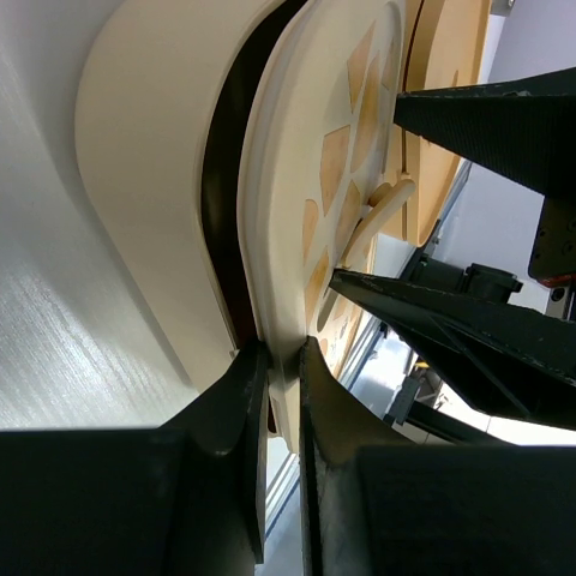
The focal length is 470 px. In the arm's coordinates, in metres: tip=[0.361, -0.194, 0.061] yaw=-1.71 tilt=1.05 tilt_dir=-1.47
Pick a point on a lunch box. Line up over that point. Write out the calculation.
Lunch box: pixel (294, 217)
Going straight down, the gripper lands at: (163, 299)
Gap right in the image ~ -0.012 m, ignoring height (the point only appears right of the landing spot because of the viewpoint)
Gap up in the image ~ 0.057 m
Image right, in the arm's axes = (cos(yaw), sin(yaw)) = (cos(-1.71), sin(-1.71)) = (-0.139, -0.990)
Image up, in the arm's axes = (-sin(yaw), cos(yaw)) = (0.990, -0.139)
Move = gap right * image right + gap up * image up = -0.012 * (-0.139, -0.990) + 0.057 * (0.990, -0.139) = (0.058, 0.004) m
Target = tip + move = (0.361, -0.194) + (0.058, 0.004) = (0.419, -0.190) m
Distance to move = sqrt(0.058**2 + 0.004**2) = 0.058 m
Already lined up (within 0.02 m)? 0.058 >= 0.02, so no
